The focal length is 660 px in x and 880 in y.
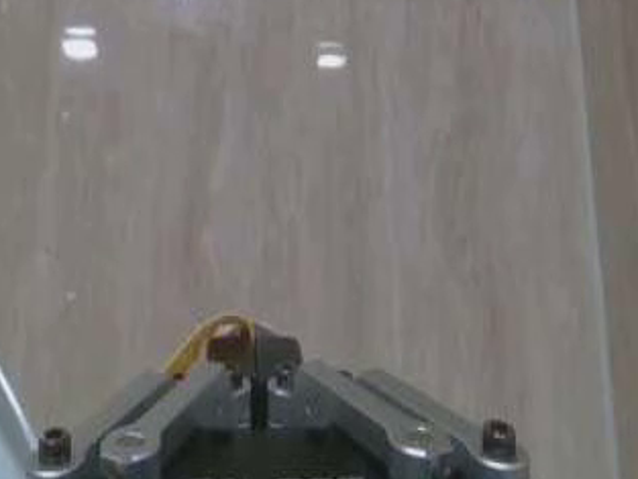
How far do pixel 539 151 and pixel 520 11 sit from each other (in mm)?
88

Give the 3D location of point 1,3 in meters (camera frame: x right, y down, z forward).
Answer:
(-0.241, -0.134, 0.461)

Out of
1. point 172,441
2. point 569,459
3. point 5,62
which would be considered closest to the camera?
point 172,441

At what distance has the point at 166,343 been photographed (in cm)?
46.6

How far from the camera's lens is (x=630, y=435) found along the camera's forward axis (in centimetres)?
51.2

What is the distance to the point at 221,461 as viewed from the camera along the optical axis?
0.456 feet

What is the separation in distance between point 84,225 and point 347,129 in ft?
0.674

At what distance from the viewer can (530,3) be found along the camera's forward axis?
552 millimetres

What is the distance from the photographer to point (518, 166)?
21.12 inches

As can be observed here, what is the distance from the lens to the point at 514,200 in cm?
53.2

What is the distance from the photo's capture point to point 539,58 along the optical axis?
0.548m

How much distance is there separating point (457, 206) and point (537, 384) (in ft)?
0.369

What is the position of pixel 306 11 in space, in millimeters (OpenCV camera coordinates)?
(-10, -136, 513)

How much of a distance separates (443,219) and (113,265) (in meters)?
0.250

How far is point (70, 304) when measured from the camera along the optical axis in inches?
17.81

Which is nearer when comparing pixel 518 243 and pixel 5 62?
pixel 5 62

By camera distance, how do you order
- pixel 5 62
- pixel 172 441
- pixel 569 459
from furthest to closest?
pixel 569 459 → pixel 5 62 → pixel 172 441

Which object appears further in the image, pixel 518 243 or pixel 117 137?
pixel 518 243

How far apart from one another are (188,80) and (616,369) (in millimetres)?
356

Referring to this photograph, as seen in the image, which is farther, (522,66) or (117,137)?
(522,66)

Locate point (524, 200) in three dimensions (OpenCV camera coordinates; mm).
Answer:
(157, -24, 534)

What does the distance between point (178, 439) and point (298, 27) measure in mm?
402

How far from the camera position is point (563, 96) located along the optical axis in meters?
0.549
